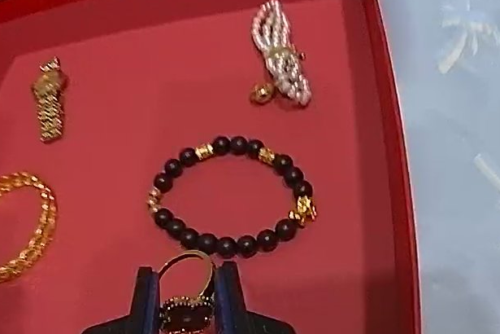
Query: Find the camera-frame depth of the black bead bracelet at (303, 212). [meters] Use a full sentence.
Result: The camera is separated from the black bead bracelet at (303, 212) by 0.187 m.
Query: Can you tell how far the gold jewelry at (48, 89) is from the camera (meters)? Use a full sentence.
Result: The distance between the lens and the gold jewelry at (48, 89) is 0.284 m.
